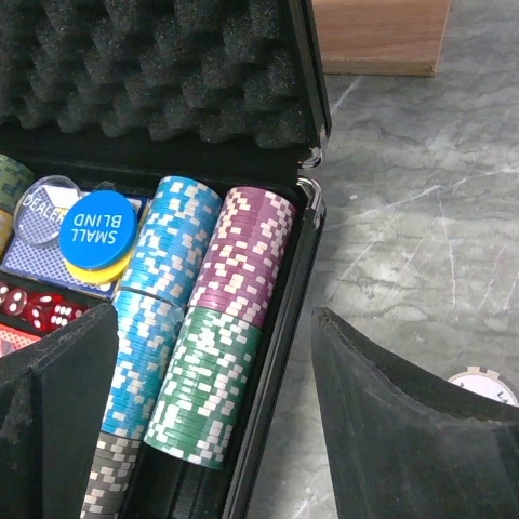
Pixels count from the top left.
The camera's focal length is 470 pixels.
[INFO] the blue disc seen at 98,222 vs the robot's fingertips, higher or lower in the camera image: Higher
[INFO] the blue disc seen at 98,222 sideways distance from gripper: 7.2 centimeters left
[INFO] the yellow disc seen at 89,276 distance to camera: 27.3 centimeters
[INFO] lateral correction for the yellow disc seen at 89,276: Left
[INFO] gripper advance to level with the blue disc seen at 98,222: 11.2 centimeters
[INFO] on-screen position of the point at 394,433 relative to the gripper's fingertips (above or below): Below
